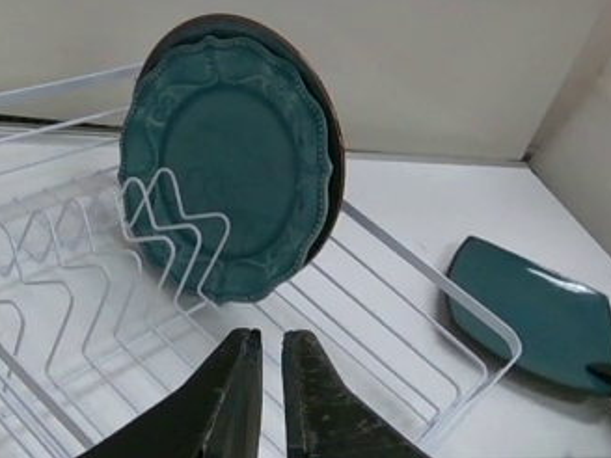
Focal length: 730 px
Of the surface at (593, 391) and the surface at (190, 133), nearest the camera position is the surface at (190, 133).
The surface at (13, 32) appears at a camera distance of 655 millimeters.
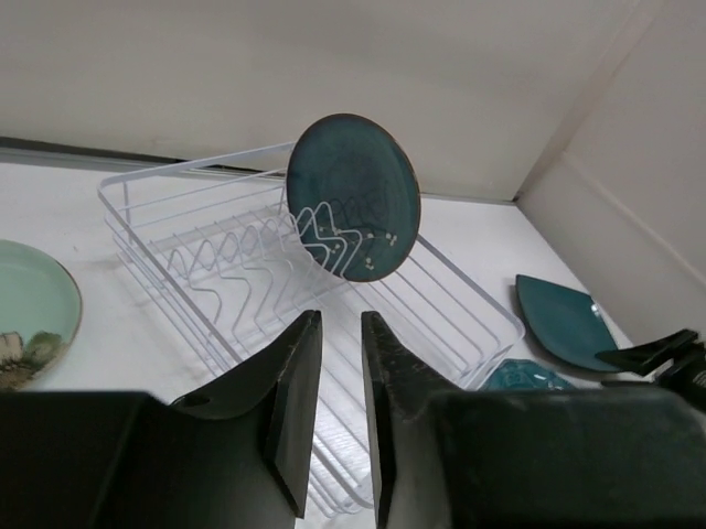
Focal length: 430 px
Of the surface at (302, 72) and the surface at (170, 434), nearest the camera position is the surface at (170, 434).
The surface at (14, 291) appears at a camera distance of 411 millimeters.
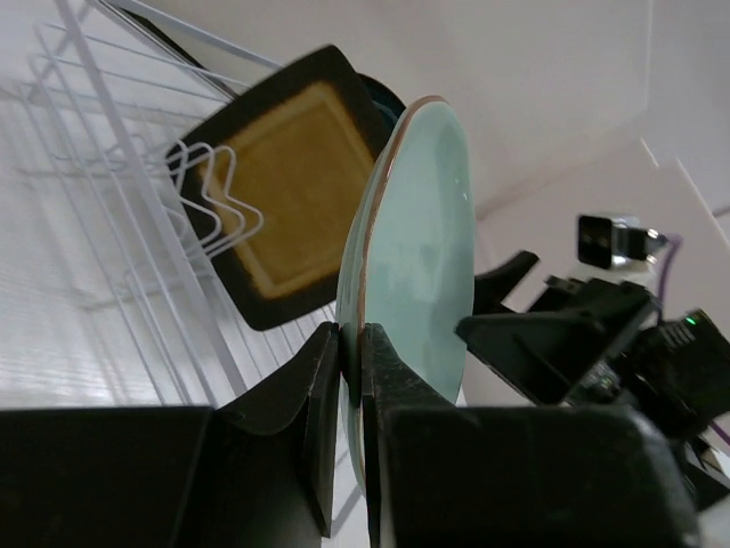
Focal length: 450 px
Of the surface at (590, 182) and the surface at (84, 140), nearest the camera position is the surface at (84, 140).
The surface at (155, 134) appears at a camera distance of 455 millimeters.
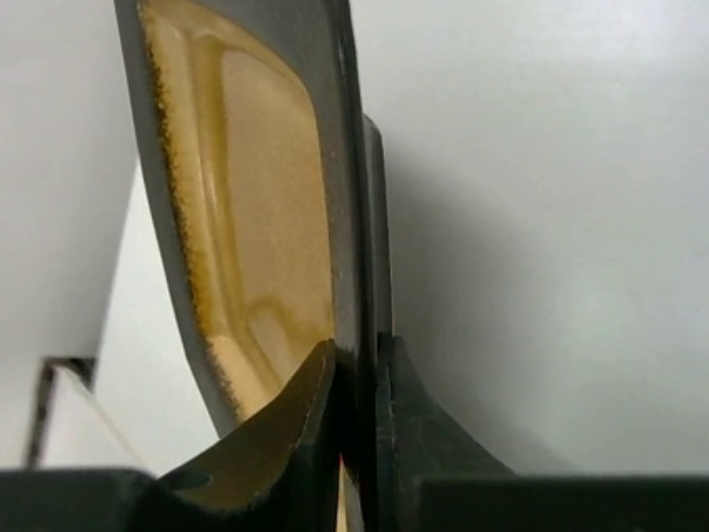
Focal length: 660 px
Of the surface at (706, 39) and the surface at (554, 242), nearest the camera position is the surface at (706, 39).
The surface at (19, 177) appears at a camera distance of 405 millimeters.
